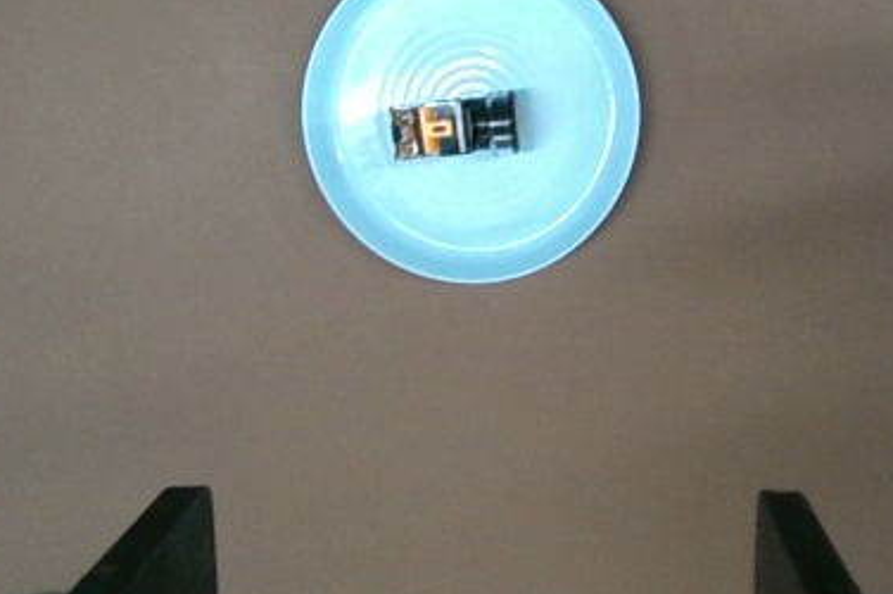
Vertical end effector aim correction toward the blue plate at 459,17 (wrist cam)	Up.
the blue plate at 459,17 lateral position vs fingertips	Left: 4 centimeters.
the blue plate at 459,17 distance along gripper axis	35 centimeters.
